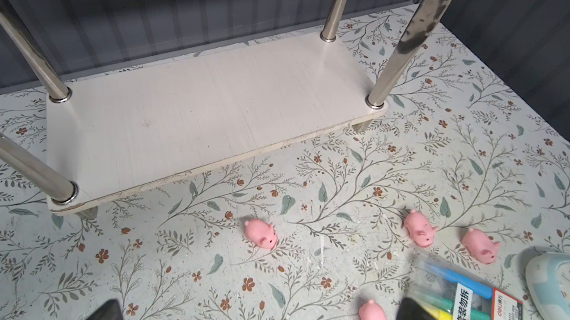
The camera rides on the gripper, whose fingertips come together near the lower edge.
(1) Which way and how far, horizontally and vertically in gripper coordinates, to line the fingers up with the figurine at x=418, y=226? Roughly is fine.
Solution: 23 centimeters to the right / 17 centimeters down
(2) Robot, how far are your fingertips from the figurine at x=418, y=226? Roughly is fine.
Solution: 38 centimeters
